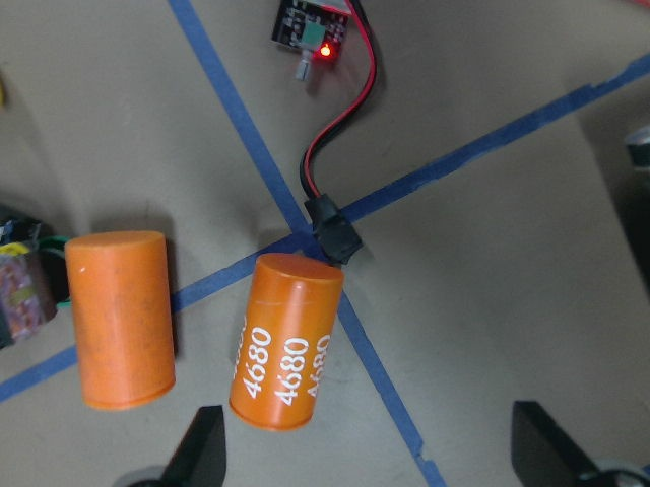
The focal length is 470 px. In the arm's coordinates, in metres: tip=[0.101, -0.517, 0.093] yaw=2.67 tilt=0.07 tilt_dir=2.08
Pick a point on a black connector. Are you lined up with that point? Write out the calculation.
Black connector: at (337, 237)
Going straight down, the gripper lands at: (339, 316)
Gap right in the picture ≈ -0.002 m
Gap up in the picture ≈ 0.047 m
Picture right, in the arm's axes = (cos(yaw), sin(yaw)) = (cos(2.67), sin(2.67)) = (-0.891, 0.454)
Picture up, in the arm's axes = (-sin(yaw), cos(yaw)) = (-0.454, -0.891)
Move = gap right * picture right + gap up * picture up = -0.002 * (-0.891, 0.454) + 0.047 * (-0.454, -0.891) = (-0.020, -0.043) m
Goal = tip + move = (0.101, -0.517) + (-0.020, -0.043) = (0.081, -0.560) m
Length of the move = sqrt((-0.020)^2 + (-0.043)^2) = 0.047 m
Lined up (within 0.02 m)? 0.047 >= 0.02, so no
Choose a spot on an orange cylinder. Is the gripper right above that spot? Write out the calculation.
Orange cylinder: at (116, 268)
Going straight down, the gripper lands at: (339, 316)
Gap right in the picture ≈ -0.108 m
Gap up in the picture ≈ 0.039 m
Picture right, in the arm's axes = (cos(yaw), sin(yaw)) = (cos(2.67), sin(2.67)) = (-0.891, 0.454)
Picture up, in the arm's axes = (-sin(yaw), cos(yaw)) = (-0.454, -0.891)
Move = gap right * picture right + gap up * picture up = -0.108 * (-0.891, 0.454) + 0.039 * (-0.454, -0.891) = (0.079, -0.084) m
Goal = tip + move = (0.101, -0.517) + (0.079, -0.084) = (0.180, -0.601) m
Length of the move = sqrt(0.079^2 + (-0.084)^2) = 0.115 m
Lined up (within 0.02 m)? 0.115 >= 0.02, so no
